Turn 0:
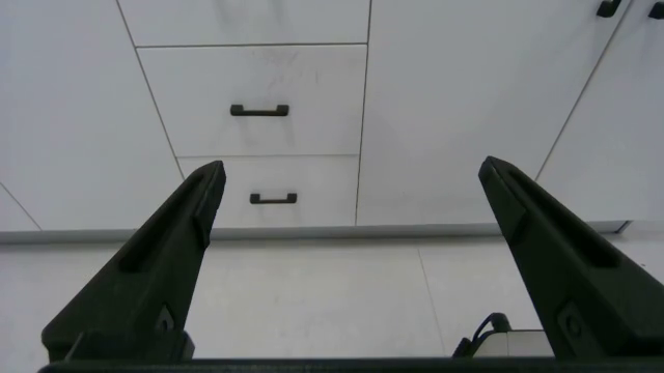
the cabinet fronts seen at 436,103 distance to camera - 616 mm
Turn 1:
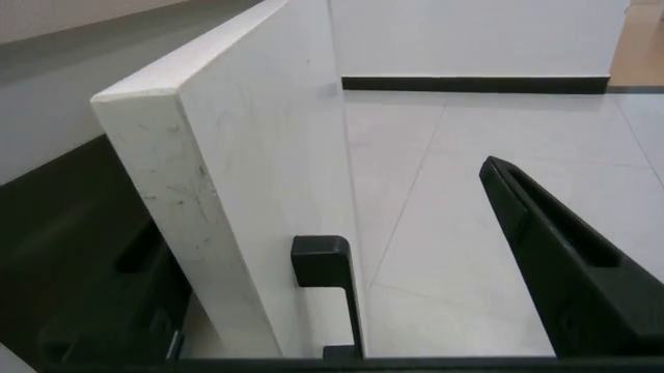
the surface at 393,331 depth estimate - 810 mm
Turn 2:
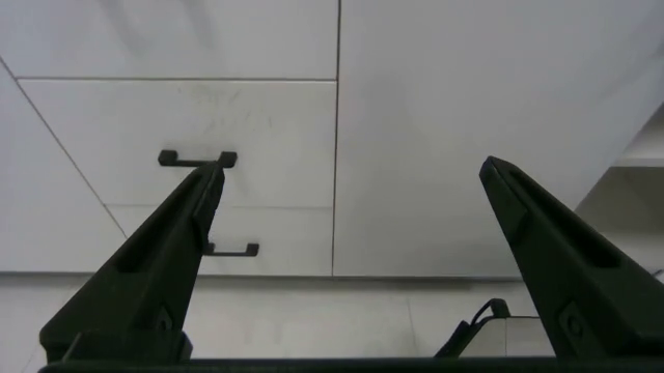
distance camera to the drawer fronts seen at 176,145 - 451 mm
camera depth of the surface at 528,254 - 102 mm
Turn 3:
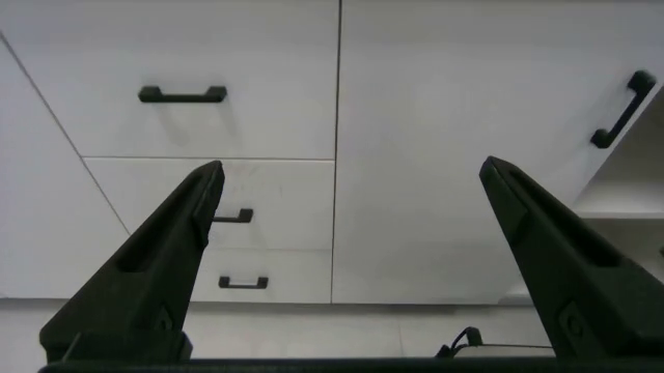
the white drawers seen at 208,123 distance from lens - 441 mm
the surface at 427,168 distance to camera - 489 mm
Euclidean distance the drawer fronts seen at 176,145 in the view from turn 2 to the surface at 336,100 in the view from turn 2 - 221 mm
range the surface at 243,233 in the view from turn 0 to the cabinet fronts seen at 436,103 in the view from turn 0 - 557 mm
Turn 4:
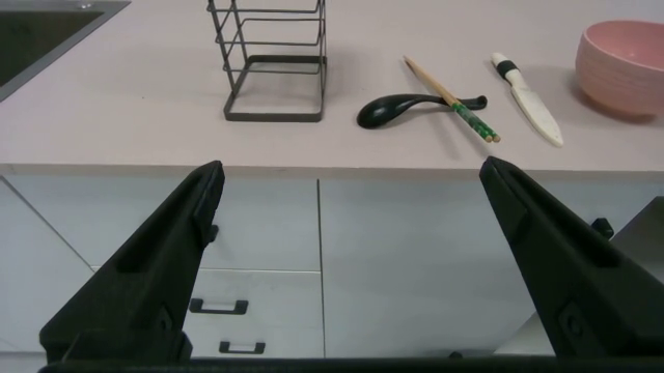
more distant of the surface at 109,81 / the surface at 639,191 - the surface at 109,81
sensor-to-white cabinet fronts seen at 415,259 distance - 484 mm
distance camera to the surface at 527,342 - 841 mm
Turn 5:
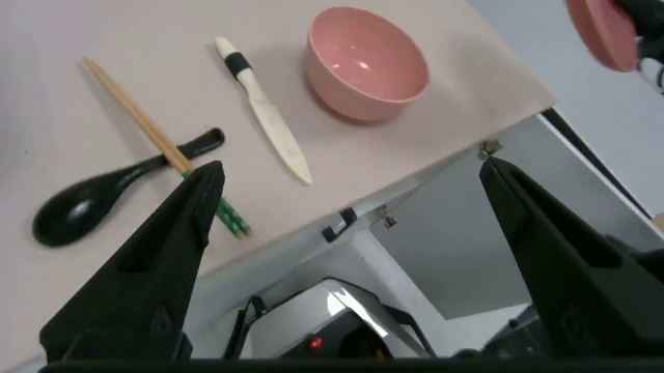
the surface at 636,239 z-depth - 618 mm
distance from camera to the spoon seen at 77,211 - 251 mm
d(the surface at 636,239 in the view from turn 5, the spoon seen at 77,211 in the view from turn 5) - 840 mm
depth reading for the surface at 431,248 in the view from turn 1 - 972 mm
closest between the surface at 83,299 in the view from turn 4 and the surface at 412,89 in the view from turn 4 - the surface at 83,299 in the view from turn 4
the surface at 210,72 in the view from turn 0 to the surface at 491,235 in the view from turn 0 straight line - 799 mm
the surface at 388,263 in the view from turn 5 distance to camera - 1220 mm
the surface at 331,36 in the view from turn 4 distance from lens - 578 mm
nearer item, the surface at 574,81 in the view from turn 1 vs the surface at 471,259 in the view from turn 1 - the surface at 471,259 in the view from turn 1
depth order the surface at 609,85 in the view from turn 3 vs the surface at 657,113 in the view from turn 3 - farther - the surface at 657,113 in the view from turn 3
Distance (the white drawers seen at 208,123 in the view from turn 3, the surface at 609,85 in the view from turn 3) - 492 mm
